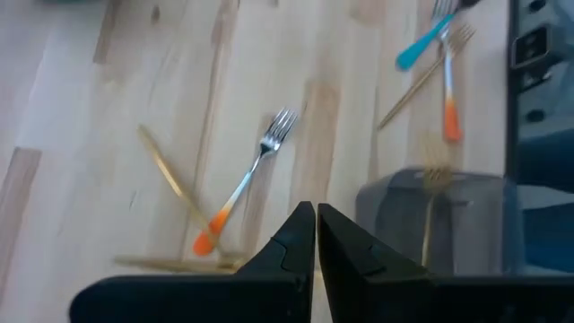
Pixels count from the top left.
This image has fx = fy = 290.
distance between the red-orange-handled fork seen at column 251, row 175 and the spot at pixel column 188, row 258 = 10.3cm.
the red-orange-handled fork seen at column 251, row 175 depth from viewpoint = 30.5cm.
the spot at pixel column 369, row 109 camera depth = 34.3cm.
depth reading for the spot at pixel column 237, row 257 = 29.2cm.
closest between the spot at pixel column 58, row 83 and the spot at pixel column 439, row 218 = The spot at pixel column 58, row 83.
range the spot at pixel column 58, row 83 to the spot at pixel column 132, row 35 = 8.5cm.
the spot at pixel column 188, row 258 depth from viewpoint = 28.4cm.
3D dist the spot at pixel column 439, row 218 to the spot at pixel column 369, row 109 = 15.4cm.
